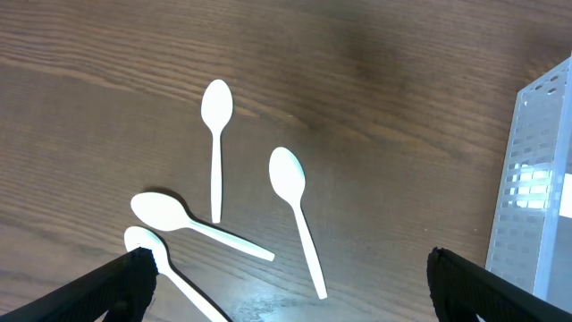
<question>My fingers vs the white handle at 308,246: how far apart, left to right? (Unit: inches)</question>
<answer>right: 0.9 inches</answer>
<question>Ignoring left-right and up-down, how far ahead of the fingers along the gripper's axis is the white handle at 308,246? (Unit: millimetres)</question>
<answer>172 millimetres</answer>
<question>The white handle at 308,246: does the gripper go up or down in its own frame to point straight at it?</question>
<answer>down</answer>
